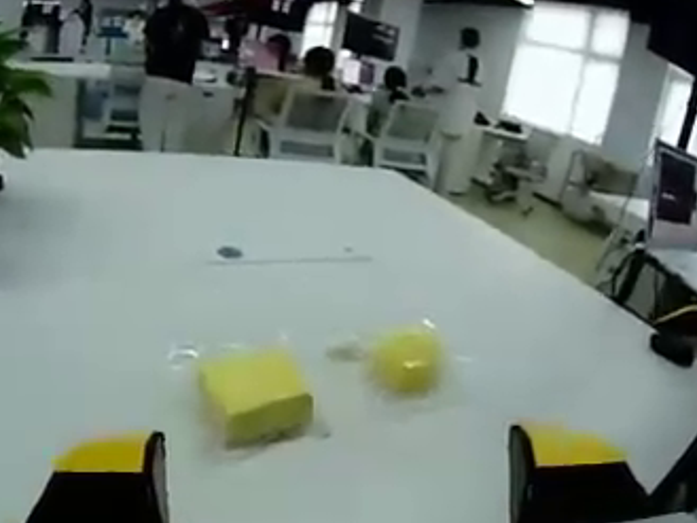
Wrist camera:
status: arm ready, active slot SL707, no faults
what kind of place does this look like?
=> it looks like an office or lab with desks, chairs and people in the background.
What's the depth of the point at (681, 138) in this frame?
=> around 34.0 inches
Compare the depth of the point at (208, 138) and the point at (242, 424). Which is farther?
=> the point at (208, 138)
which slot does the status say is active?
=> the active slot is SL707.
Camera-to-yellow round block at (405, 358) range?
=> around 18.5 inches
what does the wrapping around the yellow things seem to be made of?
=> it seems to be thin clear plastic.
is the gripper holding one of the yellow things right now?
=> no, the gripper is open and both yellow things are sitting on the table.
